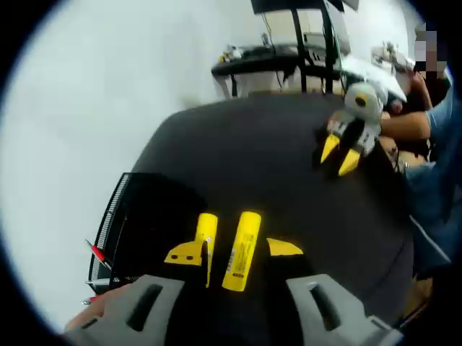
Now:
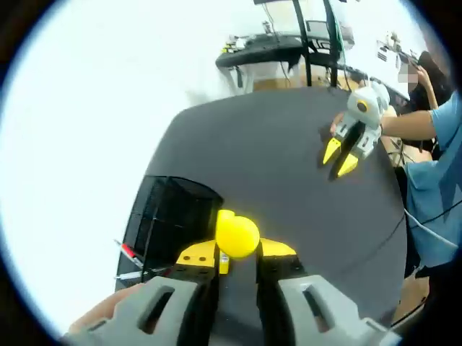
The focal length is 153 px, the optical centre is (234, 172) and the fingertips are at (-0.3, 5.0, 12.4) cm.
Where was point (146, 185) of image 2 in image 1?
[123, 184]
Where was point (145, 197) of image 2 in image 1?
[120, 196]
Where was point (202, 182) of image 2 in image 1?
[186, 183]
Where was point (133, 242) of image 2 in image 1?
[103, 245]
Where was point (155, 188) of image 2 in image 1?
[131, 187]
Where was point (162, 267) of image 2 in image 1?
[134, 273]
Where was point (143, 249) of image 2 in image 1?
[113, 253]
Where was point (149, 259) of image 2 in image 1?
[119, 265]
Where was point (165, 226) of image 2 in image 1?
[137, 230]
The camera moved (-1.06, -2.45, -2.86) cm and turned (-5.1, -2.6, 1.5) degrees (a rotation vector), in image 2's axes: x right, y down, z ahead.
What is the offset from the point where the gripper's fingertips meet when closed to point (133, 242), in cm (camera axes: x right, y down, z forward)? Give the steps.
In image 1: (103, 245)
Lens distortion: too large to triangulate
Depth ≈ 19.9 cm
Right of the camera ≈ -17.4 cm
Down from the camera ≈ 12.0 cm
Offset = (right, down, depth) − fingertips = (-17.4, 12.0, 19.9) − (-0.3, 5.0, 12.4) = (-17.1, 7.0, 7.5) cm
Is that point where the fingertips would close? no
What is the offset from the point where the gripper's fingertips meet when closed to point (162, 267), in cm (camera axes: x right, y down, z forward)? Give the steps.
In image 1: (134, 273)
Lens distortion: too large to triangulate
Depth ≈ 20.7 cm
Right of the camera ≈ -12.5 cm
Down from the camera ≈ 16.5 cm
Offset = (right, down, depth) − fingertips = (-12.5, 16.5, 20.7) − (-0.3, 5.0, 12.4) = (-12.2, 11.5, 8.3) cm
Is that point where the fingertips would close? no
